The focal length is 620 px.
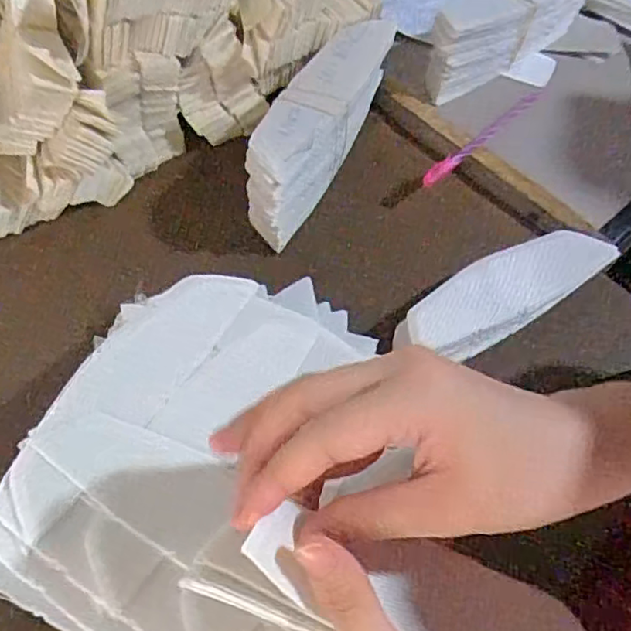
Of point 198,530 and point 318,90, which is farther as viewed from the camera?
point 318,90

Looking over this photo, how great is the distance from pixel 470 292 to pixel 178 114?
282mm

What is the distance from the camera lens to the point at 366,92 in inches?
19.40

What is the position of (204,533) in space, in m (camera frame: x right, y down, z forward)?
(-0.055, 0.106, 0.306)

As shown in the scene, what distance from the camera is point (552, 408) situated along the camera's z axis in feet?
0.805

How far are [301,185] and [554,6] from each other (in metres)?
0.311

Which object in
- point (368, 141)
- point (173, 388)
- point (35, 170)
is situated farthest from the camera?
point (368, 141)

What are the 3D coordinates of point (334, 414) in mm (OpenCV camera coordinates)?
(7, 35, 223)

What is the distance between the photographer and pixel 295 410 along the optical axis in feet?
0.771

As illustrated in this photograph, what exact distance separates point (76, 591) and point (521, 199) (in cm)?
42.8

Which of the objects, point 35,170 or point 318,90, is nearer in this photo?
point 35,170

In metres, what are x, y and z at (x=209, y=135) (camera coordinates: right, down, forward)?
(-0.094, -0.160, 0.534)

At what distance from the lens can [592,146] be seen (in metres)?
0.561

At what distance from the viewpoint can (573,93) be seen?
0.596 m

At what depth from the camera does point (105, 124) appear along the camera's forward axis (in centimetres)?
43.8

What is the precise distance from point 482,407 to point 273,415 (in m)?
0.078

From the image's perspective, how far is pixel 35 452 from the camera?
0.313m

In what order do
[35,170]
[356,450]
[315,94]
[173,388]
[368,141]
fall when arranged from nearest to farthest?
[356,450], [173,388], [35,170], [315,94], [368,141]

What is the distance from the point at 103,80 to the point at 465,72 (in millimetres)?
321

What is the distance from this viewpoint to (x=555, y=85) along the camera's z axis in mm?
593

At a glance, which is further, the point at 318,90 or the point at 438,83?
the point at 438,83

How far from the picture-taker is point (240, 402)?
347mm

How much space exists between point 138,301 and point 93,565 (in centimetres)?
18.7
